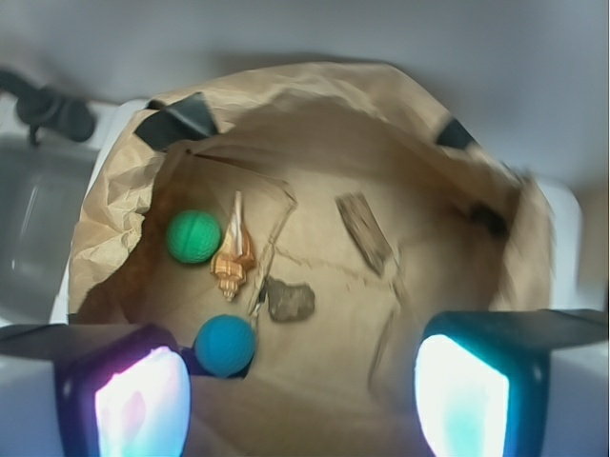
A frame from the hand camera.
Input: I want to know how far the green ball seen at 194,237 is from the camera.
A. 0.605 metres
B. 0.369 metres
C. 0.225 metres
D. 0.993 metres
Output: C. 0.225 metres
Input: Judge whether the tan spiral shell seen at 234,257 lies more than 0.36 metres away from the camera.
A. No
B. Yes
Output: A. No
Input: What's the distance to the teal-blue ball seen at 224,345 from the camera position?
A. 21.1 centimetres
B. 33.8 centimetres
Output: A. 21.1 centimetres
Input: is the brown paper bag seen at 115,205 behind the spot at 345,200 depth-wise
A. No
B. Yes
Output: A. No
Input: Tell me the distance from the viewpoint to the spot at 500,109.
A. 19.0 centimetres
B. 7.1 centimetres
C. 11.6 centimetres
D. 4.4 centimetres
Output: A. 19.0 centimetres
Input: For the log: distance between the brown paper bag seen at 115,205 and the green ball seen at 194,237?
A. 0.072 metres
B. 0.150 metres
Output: A. 0.072 metres
